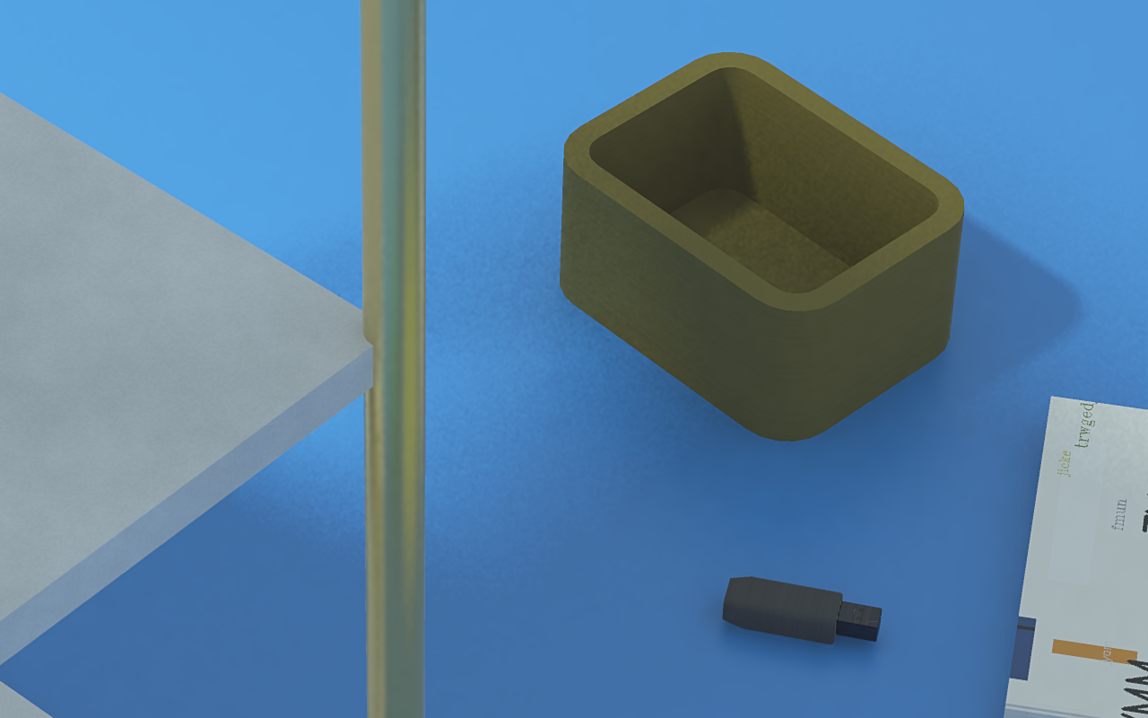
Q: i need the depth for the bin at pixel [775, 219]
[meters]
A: 1.35 metres
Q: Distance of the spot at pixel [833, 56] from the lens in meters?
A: 1.42 metres
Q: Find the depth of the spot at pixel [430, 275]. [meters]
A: 1.33 metres
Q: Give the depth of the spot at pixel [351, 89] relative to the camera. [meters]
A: 1.40 metres
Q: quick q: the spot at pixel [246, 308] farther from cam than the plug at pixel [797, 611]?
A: no
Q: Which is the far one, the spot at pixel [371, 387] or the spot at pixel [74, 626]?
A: the spot at pixel [74, 626]
